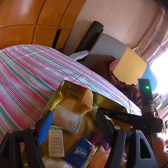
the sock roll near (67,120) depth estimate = 0.161 meters.
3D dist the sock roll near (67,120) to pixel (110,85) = 0.399 meters.
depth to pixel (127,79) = 0.936 meters.
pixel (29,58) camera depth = 0.339 meters.
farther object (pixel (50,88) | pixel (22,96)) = Pixel (50,88).
